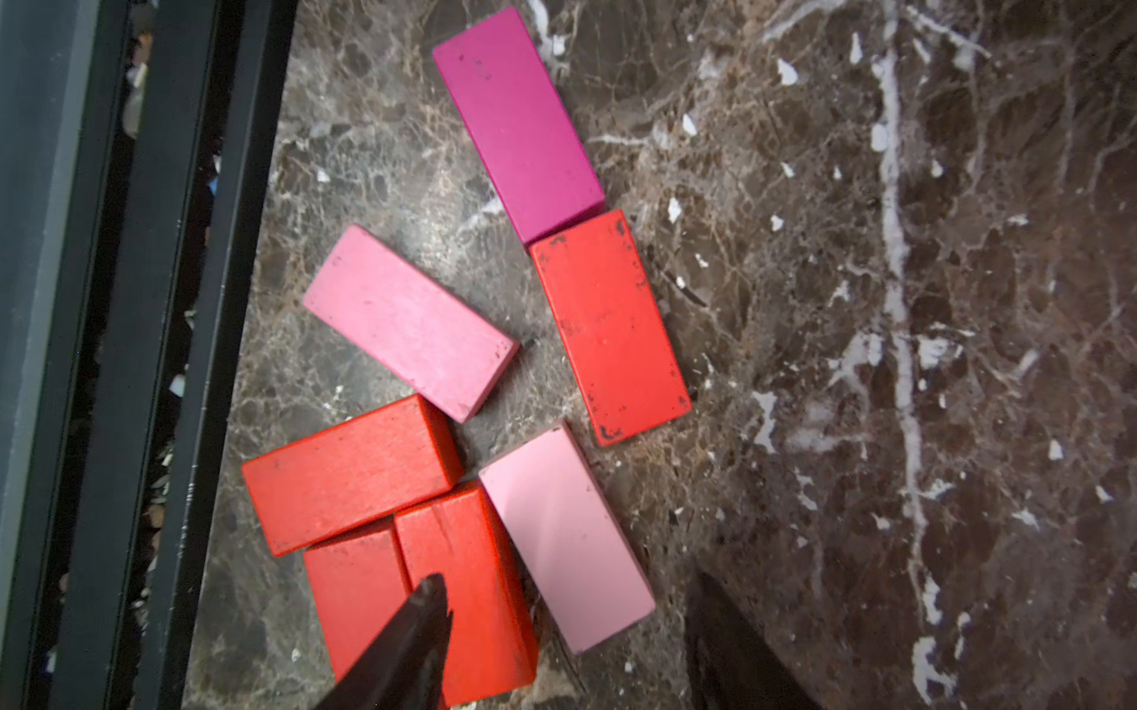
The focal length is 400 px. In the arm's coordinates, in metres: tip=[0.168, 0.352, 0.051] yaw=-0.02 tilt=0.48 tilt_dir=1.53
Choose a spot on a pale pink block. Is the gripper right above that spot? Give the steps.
Pale pink block: at (565, 541)
Going straight down, the gripper lands at: (564, 543)
Error right in the image ≈ 0.000 m
Error up in the image ≈ 0.001 m
Image right, in the arm's axes = (cos(yaw), sin(yaw)) = (cos(-0.02), sin(-0.02)) = (1.000, -0.020)
Image up, in the arm's axes = (-sin(yaw), cos(yaw)) = (0.020, 1.000)
Move = error right · image right + error up · image up = 0.000 · (1.000, -0.020) + 0.001 · (0.020, 1.000) = (0.000, 0.001) m
Goal = tip + move = (0.168, 0.352) + (0.000, 0.001) = (0.168, 0.353) m
Length of the move = √(0.000² + 0.001²) = 0.001 m
Lined up (within 0.02 m)? 0.001 < 0.02, so yes
